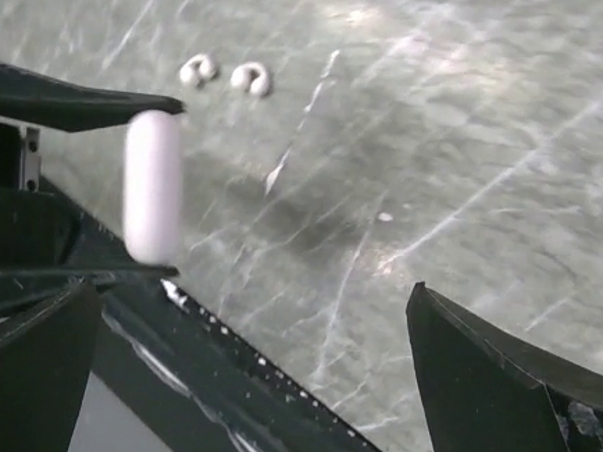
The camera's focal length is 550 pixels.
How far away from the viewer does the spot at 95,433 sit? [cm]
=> It's 47.6 cm away.
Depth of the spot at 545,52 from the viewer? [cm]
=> Looks like 31.3 cm.
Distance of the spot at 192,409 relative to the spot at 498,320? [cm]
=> Roughly 24.1 cm.
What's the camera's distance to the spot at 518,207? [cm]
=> 32.1 cm, roughly.
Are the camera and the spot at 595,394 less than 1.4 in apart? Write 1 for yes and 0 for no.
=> 0
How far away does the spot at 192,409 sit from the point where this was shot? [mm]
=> About 425 mm from the camera.
